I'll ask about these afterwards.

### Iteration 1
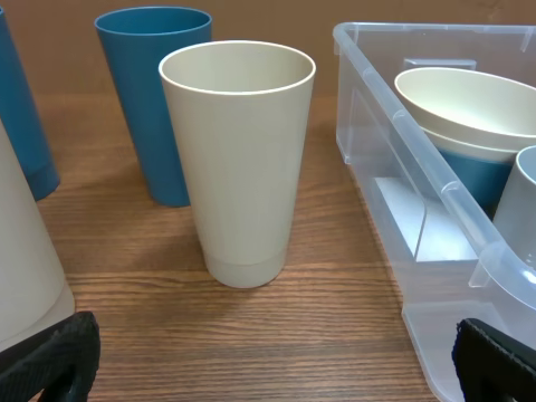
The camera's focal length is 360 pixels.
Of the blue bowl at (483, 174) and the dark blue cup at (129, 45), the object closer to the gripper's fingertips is the dark blue cup.
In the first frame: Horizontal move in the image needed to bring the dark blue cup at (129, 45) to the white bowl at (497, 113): right.
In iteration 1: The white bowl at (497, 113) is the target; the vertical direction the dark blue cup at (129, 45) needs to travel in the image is down.

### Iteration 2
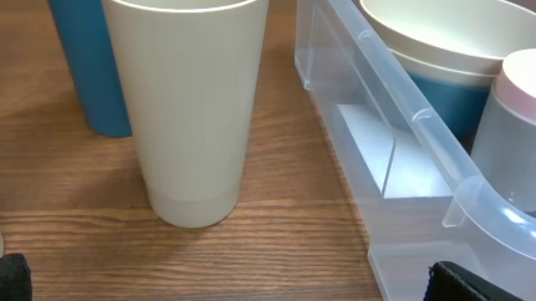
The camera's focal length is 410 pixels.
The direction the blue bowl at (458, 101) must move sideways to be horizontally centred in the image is left.
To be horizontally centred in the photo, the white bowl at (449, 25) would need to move left.
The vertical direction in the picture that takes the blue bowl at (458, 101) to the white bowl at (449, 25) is up.
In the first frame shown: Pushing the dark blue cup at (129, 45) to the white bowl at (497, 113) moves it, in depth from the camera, farther
